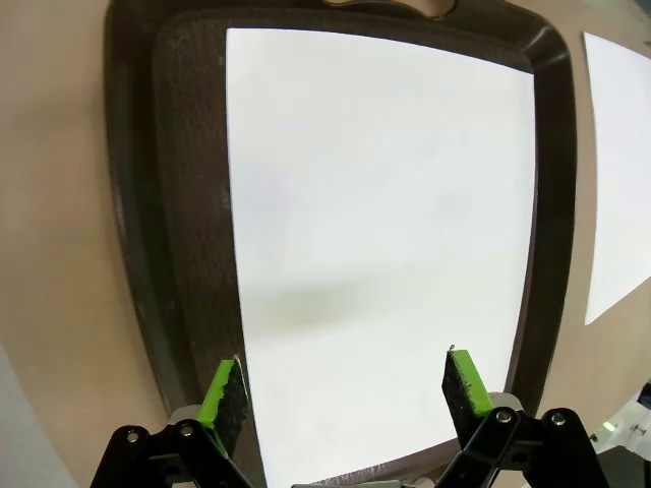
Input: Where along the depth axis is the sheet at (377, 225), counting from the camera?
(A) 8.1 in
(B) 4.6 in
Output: A
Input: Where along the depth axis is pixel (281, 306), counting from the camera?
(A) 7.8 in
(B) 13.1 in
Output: A
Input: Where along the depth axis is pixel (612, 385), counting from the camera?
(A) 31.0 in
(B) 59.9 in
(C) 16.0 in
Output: C
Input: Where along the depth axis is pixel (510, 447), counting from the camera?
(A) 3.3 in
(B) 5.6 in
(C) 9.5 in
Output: A
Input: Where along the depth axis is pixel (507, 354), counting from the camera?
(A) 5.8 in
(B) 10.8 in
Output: B
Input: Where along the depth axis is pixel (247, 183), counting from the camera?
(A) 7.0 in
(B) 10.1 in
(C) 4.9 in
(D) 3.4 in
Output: A
